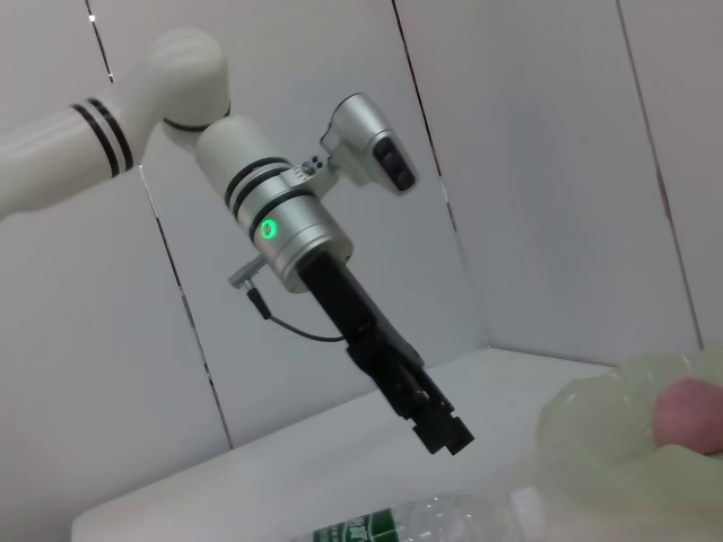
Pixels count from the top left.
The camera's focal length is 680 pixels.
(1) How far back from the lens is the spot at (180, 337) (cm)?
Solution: It's about 88.9 centimeters away.
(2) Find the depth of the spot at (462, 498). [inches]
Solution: Roughly 18.0 inches from the viewpoint.
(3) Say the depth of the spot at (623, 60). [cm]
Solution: It's roughly 64.5 centimeters from the lens.
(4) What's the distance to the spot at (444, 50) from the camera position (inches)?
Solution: Maybe 35.6 inches.
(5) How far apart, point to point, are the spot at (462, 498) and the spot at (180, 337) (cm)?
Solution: About 53.4 centimeters apart.
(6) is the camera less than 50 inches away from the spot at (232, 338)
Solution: Yes.
